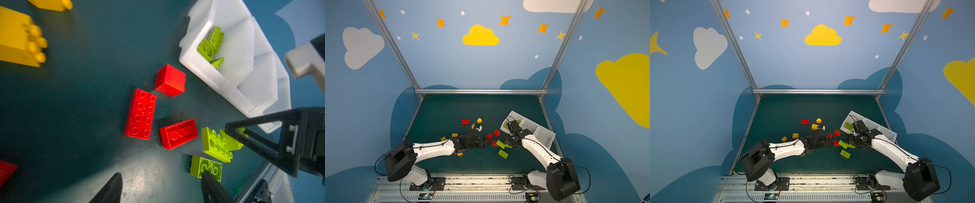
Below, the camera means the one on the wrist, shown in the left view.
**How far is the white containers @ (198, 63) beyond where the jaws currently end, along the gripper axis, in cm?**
14.8 cm.

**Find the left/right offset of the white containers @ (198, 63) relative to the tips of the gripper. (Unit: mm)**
Right: 70 mm.

